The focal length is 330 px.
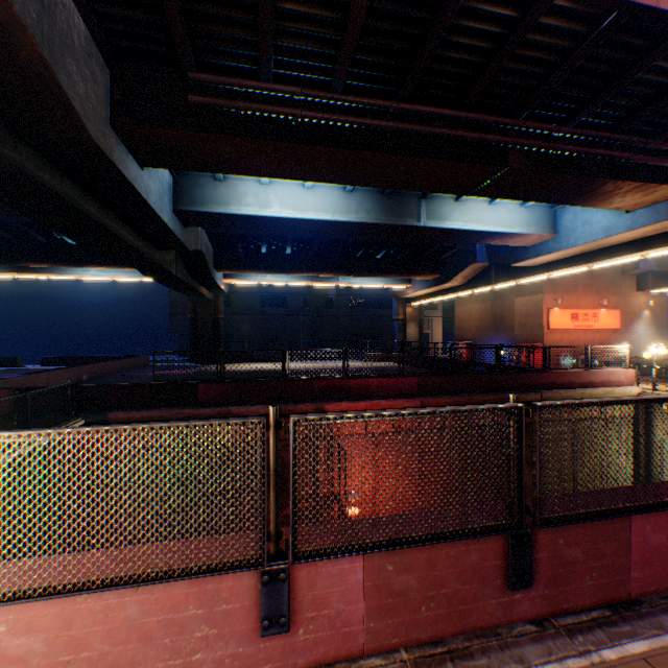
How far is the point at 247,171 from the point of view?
1000cm

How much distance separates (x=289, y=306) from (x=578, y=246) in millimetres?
35092

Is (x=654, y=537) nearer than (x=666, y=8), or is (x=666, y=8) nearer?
(x=654, y=537)

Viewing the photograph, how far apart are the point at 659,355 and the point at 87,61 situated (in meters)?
39.0

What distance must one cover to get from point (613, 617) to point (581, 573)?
1.48 ft

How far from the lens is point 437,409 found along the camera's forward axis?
2934 mm

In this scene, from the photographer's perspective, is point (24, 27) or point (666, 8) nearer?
point (24, 27)

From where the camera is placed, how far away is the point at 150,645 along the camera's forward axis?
2648 mm

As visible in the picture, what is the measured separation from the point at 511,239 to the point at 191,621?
1927 centimetres

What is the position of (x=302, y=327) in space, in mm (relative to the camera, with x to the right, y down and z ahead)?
(-4441, -946, 46594)

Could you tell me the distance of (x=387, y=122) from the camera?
869 cm

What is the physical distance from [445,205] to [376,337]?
120ft

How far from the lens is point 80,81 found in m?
6.42

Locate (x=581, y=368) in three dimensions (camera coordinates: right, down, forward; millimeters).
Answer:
(12281, 1732, 16547)

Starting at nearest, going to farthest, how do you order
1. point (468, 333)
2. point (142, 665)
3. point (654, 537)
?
point (142, 665) → point (654, 537) → point (468, 333)

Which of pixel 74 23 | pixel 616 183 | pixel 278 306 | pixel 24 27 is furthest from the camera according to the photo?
pixel 278 306

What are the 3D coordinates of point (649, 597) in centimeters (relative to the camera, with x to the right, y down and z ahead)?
(344, 287, 364)

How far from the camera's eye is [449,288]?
28.8 meters

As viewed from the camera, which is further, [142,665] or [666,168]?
[666,168]

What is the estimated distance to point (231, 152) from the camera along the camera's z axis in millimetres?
8969

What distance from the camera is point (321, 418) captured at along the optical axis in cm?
277

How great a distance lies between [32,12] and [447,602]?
9561mm

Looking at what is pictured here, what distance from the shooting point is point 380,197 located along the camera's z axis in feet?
48.3
